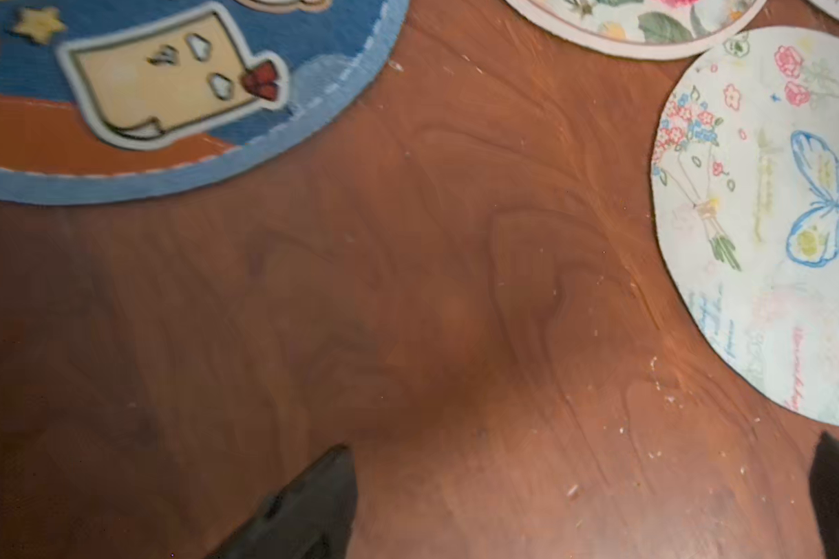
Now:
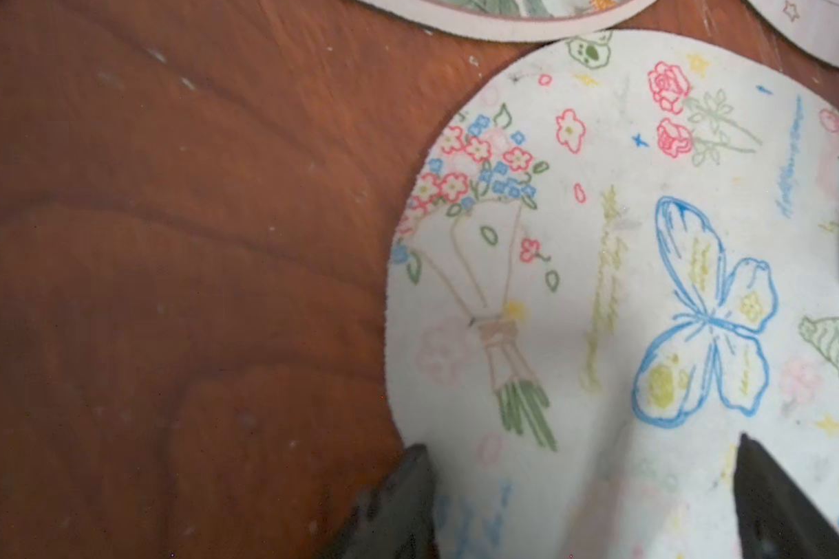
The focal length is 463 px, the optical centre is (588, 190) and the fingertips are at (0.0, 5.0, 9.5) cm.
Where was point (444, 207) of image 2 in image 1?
[673, 146]
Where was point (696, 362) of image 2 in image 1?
[829, 230]
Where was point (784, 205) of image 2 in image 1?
out of view
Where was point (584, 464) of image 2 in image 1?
[760, 280]
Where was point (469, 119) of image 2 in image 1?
[678, 96]
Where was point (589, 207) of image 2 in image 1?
[749, 141]
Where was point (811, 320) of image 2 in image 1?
out of view
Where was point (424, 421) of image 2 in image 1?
[677, 252]
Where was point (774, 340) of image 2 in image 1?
out of view
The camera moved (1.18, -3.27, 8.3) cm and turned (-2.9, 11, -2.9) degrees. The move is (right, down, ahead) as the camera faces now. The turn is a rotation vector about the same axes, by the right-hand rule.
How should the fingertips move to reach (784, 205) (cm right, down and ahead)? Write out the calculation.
Match in image 1: out of view, so can't triangulate
Depth ≈ 15.8 cm
Right of the camera = (x - centre x) * depth / focal length = (784 - 588) * 15.8 / 463 = 6.7 cm
Down from the camera = (y - centre y) * depth / focal length = (205 - 190) * 15.8 / 463 = 0.5 cm
From the fingertips = (right, down, depth) - fingertips = (6.7, 0.5, 15.8) - (0.0, 5.0, 9.5) = (6.7, -4.5, 6.3) cm
Would closing now pinch that exact spot? no
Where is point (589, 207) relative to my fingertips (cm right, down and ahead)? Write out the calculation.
Match in image 1: (749, 141)
Lens distortion: small, but non-square pixels can throw off triangulation
Depth ≈ 12.5 cm
Right of the camera = (x - centre x) * depth / focal length = (589 - 588) * 12.5 / 463 = 0.0 cm
Down from the camera = (y - centre y) * depth / focal length = (207 - 190) * 12.5 / 463 = 0.5 cm
From the fingertips = (right, down, depth) - fingertips = (0.0, 0.5, 12.5) - (0.0, 5.0, 9.5) = (0.0, -4.5, 3.0) cm
Would closing now pinch that exact spot? no
